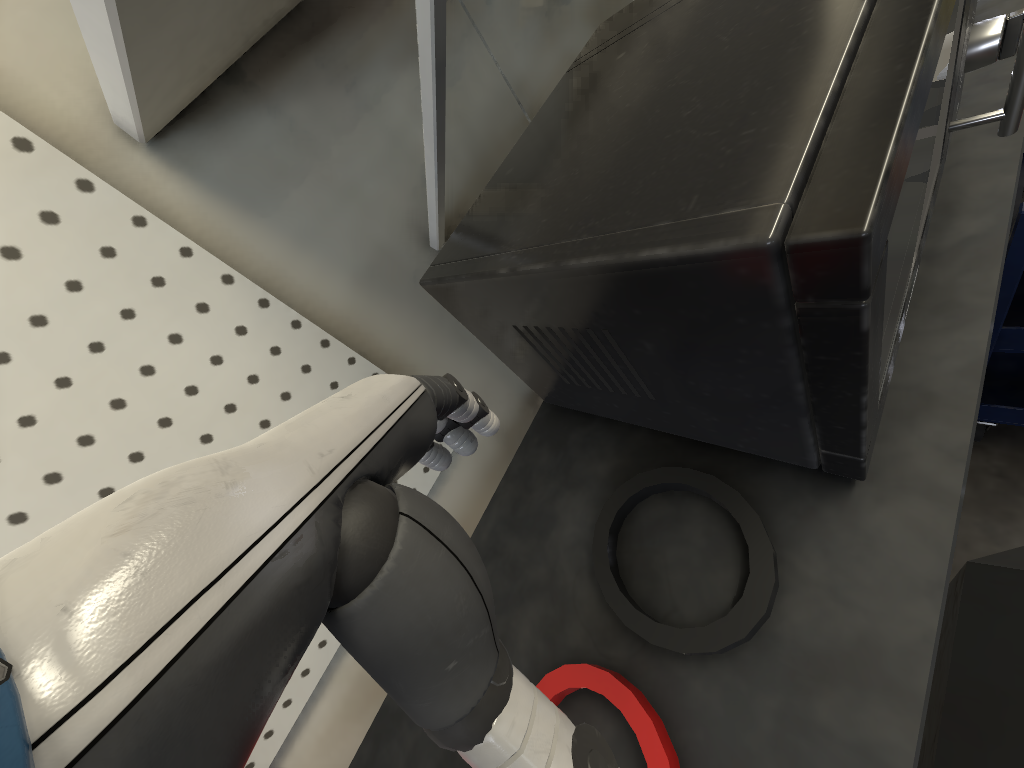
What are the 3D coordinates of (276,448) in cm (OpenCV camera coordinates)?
(-5.6, 1.5, 8.8)

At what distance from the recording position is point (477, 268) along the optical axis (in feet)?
1.119

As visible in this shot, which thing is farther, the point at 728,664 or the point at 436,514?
the point at 728,664

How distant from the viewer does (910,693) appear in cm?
25.4

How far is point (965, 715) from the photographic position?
32.0 cm

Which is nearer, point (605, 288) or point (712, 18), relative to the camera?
point (605, 288)

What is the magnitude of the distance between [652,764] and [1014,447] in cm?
146.5

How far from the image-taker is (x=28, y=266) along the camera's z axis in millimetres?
302

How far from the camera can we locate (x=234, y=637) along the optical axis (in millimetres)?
61

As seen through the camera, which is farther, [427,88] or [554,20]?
[554,20]

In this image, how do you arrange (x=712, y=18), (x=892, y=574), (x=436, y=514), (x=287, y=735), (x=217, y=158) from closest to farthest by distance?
(x=436, y=514) → (x=892, y=574) → (x=712, y=18) → (x=217, y=158) → (x=287, y=735)

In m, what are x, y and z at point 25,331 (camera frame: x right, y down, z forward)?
(-0.402, -0.043, 0.306)

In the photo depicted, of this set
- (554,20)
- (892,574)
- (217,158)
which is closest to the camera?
(892,574)

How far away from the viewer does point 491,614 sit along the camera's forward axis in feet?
0.368

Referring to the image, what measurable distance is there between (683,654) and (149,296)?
1.958 ft

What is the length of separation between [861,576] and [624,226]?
1.095ft

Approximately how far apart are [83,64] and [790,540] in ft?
2.453

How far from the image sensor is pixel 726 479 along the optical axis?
391 mm

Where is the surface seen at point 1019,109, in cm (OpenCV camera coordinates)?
(45.3, -24.5, 33.1)

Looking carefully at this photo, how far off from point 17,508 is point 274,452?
44.2cm

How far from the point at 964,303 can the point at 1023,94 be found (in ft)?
0.587

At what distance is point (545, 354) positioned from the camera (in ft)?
1.361

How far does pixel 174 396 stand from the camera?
372 mm
